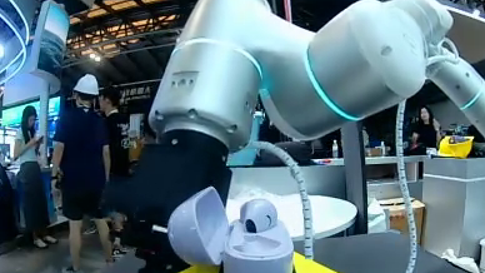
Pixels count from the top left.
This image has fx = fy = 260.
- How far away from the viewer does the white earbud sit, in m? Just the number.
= 0.10
